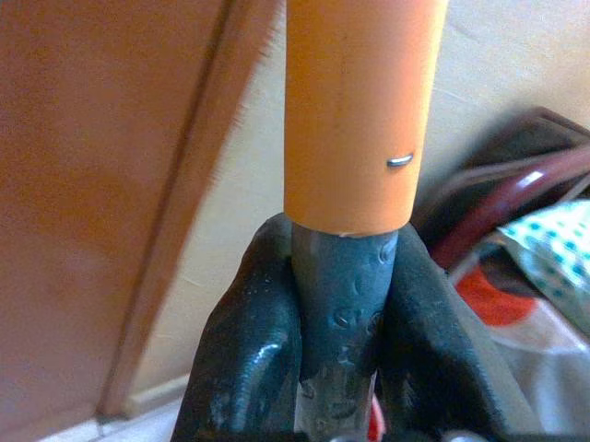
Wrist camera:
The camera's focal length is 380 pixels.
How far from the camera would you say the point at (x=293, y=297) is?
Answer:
6.8 cm
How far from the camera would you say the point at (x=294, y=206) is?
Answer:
6.2 cm
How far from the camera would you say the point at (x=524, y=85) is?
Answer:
62.8 cm
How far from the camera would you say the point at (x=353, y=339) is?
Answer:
7.0 cm
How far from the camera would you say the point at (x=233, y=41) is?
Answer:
28.3 cm
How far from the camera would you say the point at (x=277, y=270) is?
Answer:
6.9 cm
